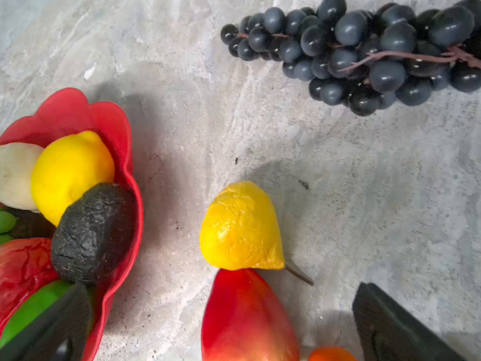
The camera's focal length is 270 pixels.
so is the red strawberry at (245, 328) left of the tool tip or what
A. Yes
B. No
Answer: B.
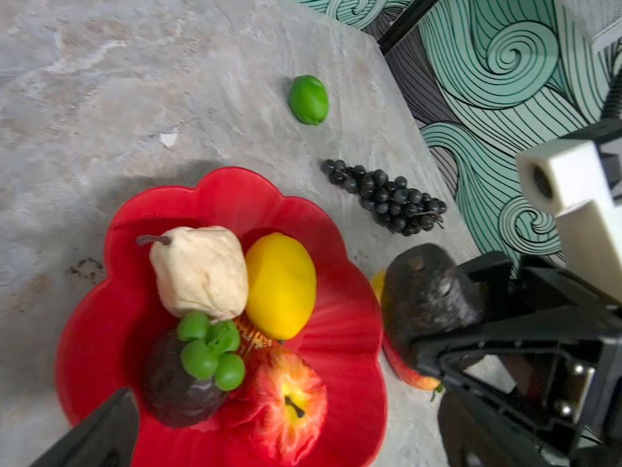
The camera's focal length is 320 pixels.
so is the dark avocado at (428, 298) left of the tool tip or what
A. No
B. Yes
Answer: A.
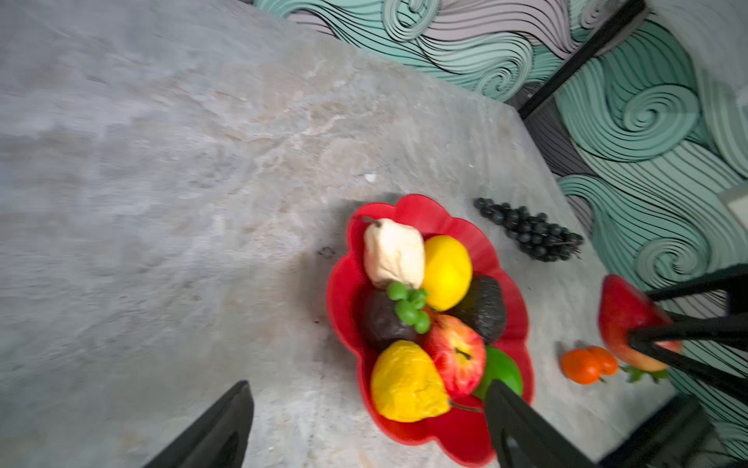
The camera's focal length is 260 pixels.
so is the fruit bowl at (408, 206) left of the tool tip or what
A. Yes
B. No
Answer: B.
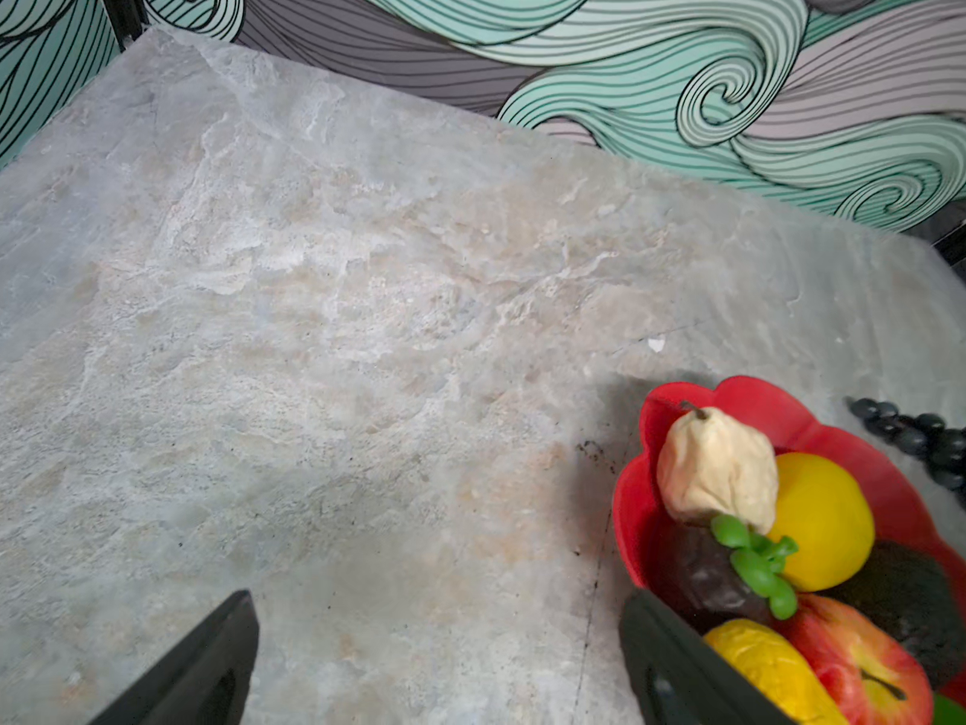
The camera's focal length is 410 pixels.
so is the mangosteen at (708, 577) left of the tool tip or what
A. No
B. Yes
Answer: A.
